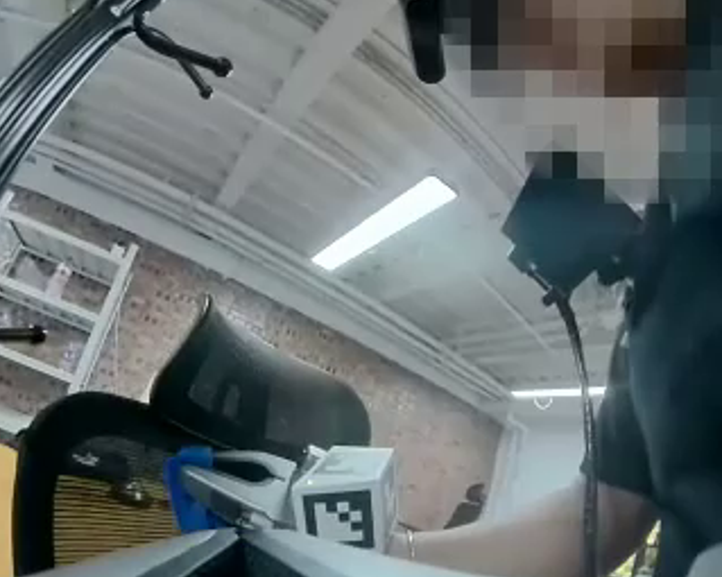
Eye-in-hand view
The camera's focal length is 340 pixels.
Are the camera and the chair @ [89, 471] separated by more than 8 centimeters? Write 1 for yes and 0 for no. 1
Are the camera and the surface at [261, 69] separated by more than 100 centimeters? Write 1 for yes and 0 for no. 1
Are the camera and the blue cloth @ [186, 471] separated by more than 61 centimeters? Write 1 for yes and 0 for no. 0
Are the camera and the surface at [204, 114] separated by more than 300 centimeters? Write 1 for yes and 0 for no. 0
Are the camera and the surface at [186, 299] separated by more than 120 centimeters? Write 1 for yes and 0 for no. 1
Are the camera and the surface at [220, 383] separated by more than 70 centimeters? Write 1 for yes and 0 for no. 0
